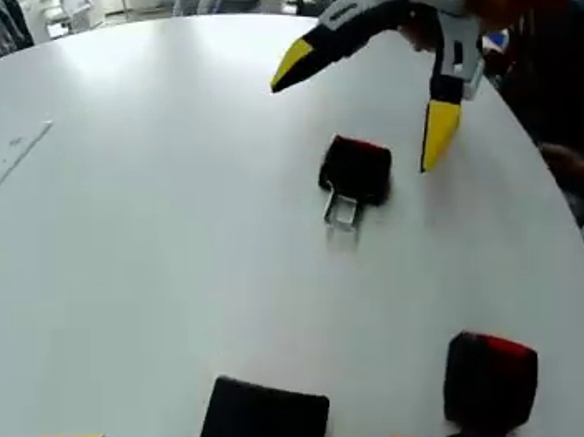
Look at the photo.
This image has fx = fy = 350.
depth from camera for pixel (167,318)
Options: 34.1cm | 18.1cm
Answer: 18.1cm
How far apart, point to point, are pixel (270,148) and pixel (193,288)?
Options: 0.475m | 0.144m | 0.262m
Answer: 0.144m
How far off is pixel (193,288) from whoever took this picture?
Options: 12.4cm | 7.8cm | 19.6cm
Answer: 19.6cm
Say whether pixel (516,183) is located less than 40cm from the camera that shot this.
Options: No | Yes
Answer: Yes
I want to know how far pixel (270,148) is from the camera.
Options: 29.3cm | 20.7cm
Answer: 29.3cm
